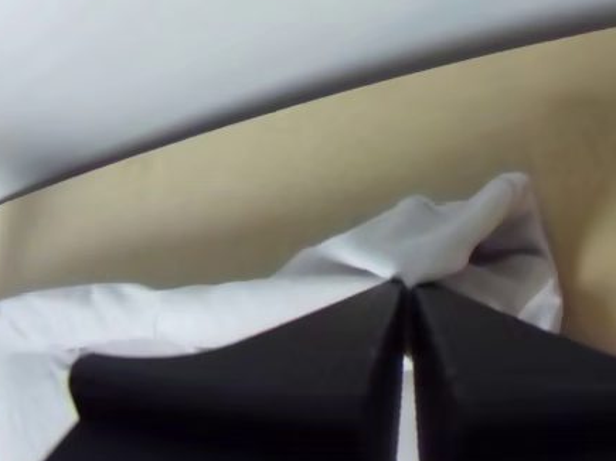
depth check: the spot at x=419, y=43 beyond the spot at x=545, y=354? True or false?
True.
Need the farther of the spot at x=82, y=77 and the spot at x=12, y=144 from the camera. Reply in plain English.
Seen from the camera, of the spot at x=82, y=77 and the spot at x=12, y=144 the further one is the spot at x=12, y=144.
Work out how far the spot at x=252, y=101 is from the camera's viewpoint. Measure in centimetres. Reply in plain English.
In this image, the depth of the spot at x=252, y=101 is roughly 34.8 cm.
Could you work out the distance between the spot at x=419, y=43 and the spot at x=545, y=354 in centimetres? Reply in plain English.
The actual distance between the spot at x=419, y=43 and the spot at x=545, y=354 is close to 26.7 cm.
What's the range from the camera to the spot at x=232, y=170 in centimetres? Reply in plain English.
The range from the camera to the spot at x=232, y=170 is 30.6 cm.
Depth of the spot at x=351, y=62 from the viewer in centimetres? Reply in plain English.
Along the camera's viewing axis, the spot at x=351, y=62 is 30.4 cm out.
